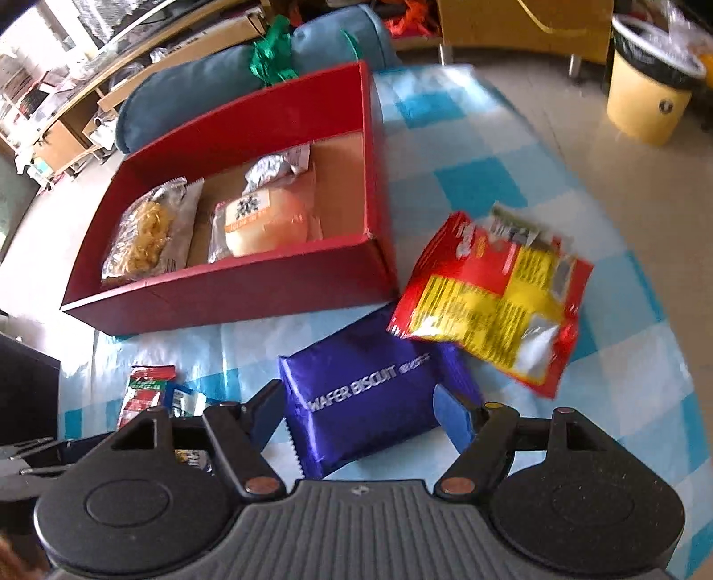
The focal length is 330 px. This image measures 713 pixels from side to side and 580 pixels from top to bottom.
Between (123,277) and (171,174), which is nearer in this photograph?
(123,277)

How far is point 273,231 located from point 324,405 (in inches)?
4.14

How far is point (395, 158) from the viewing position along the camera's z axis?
0.246m

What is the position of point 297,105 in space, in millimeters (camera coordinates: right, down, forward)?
(-54, -176, 244)

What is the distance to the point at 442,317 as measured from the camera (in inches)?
6.30

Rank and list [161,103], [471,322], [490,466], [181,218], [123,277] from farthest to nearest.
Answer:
[161,103] → [181,218] → [123,277] → [471,322] → [490,466]

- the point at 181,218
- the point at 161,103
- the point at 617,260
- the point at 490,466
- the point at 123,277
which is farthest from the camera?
the point at 161,103

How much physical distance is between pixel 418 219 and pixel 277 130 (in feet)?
0.524

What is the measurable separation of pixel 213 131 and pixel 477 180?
239 millimetres

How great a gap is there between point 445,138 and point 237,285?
20.1cm

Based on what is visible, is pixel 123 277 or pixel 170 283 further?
pixel 123 277

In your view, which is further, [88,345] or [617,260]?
[88,345]

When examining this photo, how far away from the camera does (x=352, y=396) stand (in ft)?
0.568

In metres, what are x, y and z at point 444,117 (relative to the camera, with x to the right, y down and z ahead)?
(0.075, -0.172, 0.253)

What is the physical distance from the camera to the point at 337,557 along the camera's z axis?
0.039m

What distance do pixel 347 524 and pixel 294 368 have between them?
14.4 centimetres

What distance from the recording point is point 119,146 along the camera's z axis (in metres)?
0.285

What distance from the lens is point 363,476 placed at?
0.169 meters

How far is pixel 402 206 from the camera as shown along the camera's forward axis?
226mm

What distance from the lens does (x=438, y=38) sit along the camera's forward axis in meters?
0.595

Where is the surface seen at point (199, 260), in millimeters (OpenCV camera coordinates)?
(-136, -42, 257)

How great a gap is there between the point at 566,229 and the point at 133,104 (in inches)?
18.51

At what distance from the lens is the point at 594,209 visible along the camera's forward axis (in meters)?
0.188
